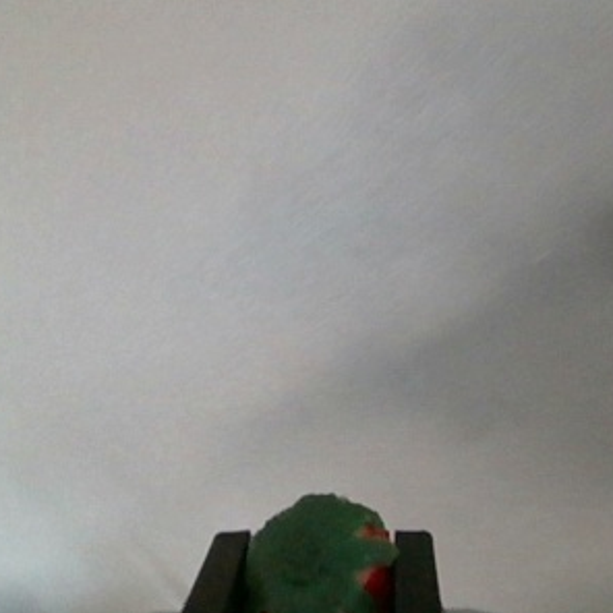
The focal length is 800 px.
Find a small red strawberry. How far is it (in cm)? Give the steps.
Pixel: (322, 558)
Edges: (249, 591), (392, 591)
Apparent size = 392 - 249 = 143 px
Real size ~ 2.4 cm
Depth = focal length * real size / apparent size = 800 * 2.4 / 143 = 13.4 cm
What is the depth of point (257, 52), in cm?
22.9
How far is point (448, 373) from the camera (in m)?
0.25
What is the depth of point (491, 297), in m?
0.23
